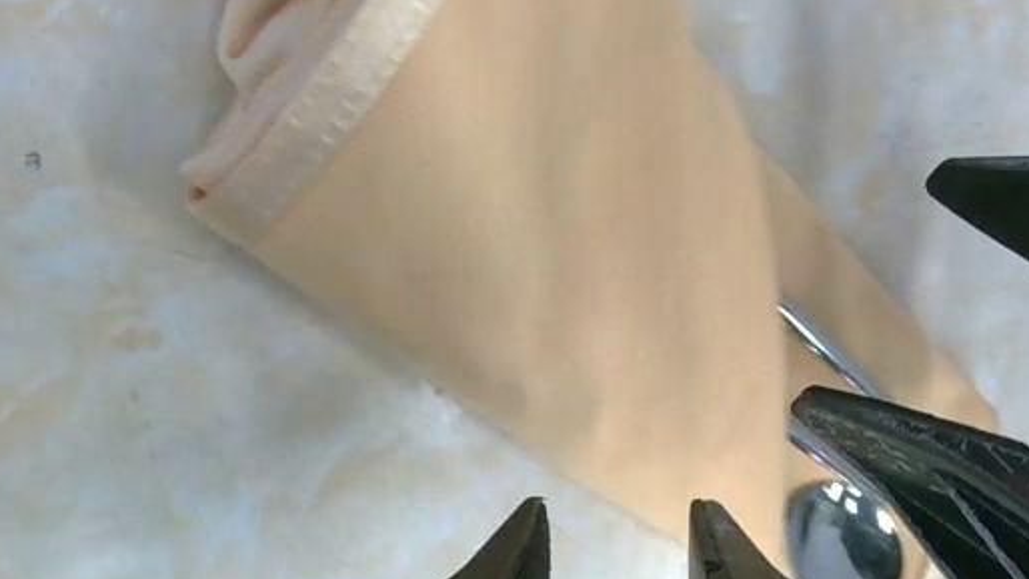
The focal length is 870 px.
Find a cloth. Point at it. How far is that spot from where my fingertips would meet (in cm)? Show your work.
Where the fingertips would meet: at (620, 524), depth ~ 14.9 cm
Cloth: at (479, 161), depth ~ 13.6 cm
Forward = object depth - fingertip depth = 13.6 - 14.9 = -1.3 cm
Right of the fingertips ~ -2.2 cm
Down from the fingertips ~ -5.9 cm
Total distance = sqrt(forward**2 + right**2 + down**2) = sqrt((-1.3)**2 + (-2.2)**2 + (-5.9)**2) = 6.4 cm
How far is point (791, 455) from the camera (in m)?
0.22
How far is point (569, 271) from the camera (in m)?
0.15
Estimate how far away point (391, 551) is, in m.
0.18
